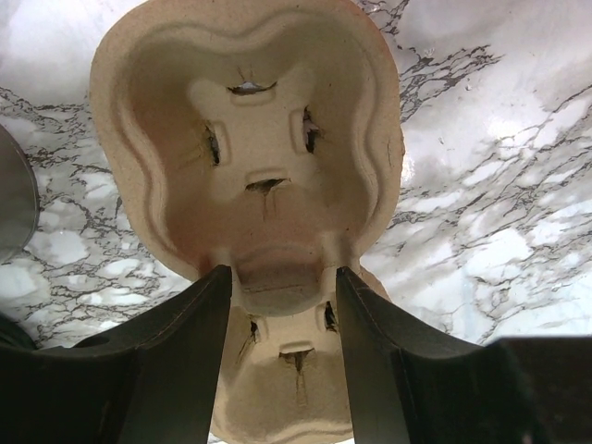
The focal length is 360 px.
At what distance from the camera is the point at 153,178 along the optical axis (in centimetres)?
12.8

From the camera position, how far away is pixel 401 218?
0.217 metres

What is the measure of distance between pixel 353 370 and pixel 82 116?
0.175m

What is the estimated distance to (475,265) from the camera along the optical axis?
0.773 ft

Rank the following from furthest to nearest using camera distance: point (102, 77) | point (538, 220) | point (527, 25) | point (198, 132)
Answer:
point (538, 220) > point (527, 25) > point (198, 132) > point (102, 77)

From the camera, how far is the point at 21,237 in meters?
0.201

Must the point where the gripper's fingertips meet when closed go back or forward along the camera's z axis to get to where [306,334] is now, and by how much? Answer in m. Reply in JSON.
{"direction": "forward", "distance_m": 0.068}

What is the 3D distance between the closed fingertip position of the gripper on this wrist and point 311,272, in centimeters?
1.2

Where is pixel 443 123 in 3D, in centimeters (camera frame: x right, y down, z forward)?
(7.9, -5.6, 19.6)

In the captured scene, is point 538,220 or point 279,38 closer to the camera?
point 279,38

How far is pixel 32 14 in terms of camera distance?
16.2 cm

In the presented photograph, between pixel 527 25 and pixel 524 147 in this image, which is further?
pixel 524 147

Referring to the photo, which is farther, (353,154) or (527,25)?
(527,25)

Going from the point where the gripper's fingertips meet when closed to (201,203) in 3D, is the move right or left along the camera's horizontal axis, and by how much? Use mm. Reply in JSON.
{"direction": "left", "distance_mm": 36}

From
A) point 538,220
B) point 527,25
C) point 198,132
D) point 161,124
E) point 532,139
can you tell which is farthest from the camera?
point 538,220

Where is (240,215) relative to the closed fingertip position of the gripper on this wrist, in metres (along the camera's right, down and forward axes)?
(-0.019, -0.024, 0.012)

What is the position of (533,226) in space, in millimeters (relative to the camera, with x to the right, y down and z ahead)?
(148, 0, 227)

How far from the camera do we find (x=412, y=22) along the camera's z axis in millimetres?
175

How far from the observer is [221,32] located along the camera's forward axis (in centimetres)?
11.6

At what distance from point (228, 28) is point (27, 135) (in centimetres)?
13.4

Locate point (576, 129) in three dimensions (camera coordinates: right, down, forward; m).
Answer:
(0.158, -0.055, 0.203)

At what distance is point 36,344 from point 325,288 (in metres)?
0.206

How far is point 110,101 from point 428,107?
0.152 metres

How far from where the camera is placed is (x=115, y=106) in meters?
0.117

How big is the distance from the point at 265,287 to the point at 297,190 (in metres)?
0.048

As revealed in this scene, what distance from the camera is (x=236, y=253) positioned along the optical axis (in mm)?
147

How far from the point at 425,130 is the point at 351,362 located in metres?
0.141
